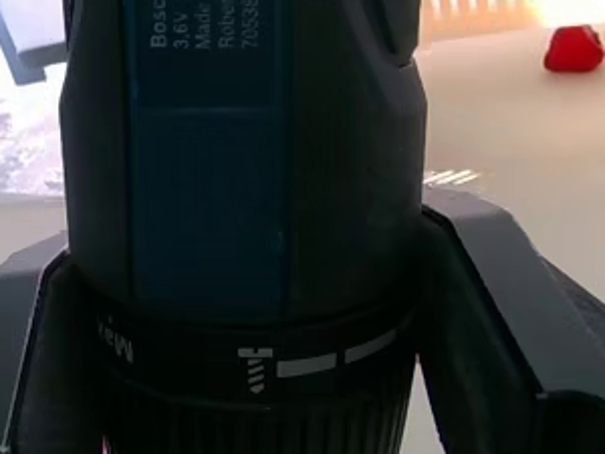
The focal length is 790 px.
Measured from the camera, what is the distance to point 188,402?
7.9 centimetres

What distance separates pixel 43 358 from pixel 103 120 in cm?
2.2

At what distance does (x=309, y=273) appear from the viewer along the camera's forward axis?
73 millimetres

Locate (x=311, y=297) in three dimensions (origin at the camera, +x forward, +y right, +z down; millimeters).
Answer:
(74, 1, 7)

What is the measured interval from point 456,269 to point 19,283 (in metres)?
0.04

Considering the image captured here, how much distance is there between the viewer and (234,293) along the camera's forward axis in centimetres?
7.3

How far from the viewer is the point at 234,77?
6.6 centimetres

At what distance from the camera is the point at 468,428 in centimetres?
7.4

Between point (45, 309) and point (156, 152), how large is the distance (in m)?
0.02

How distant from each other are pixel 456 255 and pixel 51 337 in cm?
3.9

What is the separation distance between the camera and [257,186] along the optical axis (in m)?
0.07

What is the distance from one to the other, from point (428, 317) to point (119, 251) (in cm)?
3.2

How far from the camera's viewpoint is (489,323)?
70 millimetres

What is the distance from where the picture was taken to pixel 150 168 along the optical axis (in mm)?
69

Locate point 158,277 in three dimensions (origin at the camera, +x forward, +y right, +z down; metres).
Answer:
(0.073, -0.014, 0.005)

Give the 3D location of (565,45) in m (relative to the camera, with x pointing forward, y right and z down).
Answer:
(0.482, 0.152, -0.106)

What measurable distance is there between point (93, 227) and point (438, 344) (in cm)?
3.6

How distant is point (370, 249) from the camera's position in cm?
7.5
